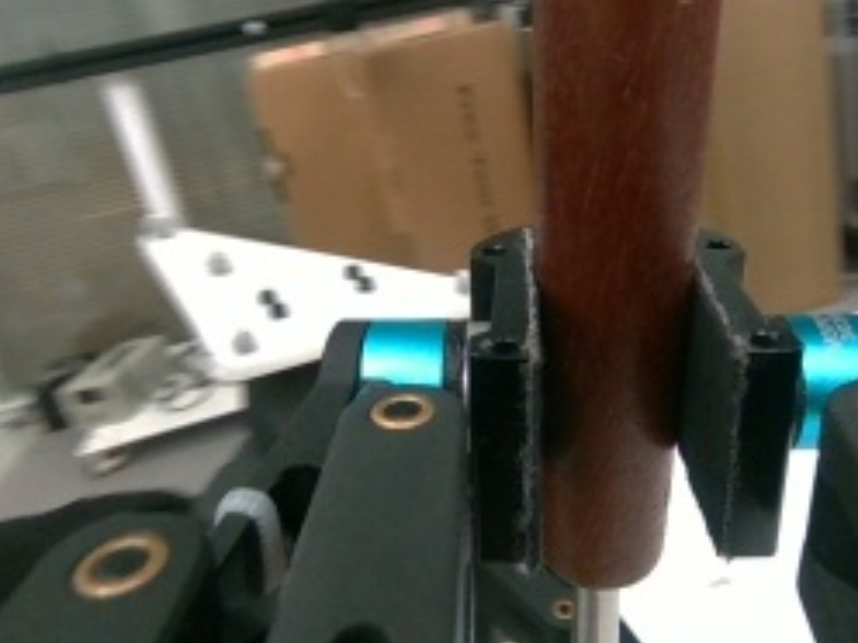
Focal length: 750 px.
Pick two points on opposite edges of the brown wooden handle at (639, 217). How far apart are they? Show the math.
Physical span ~ 1.7 cm
Opposite edges: (541, 217), (693, 217)
Span in pixels = 693 - 541 = 152 px
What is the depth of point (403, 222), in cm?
140.7
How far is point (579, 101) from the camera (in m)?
0.078
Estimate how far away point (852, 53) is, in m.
2.030
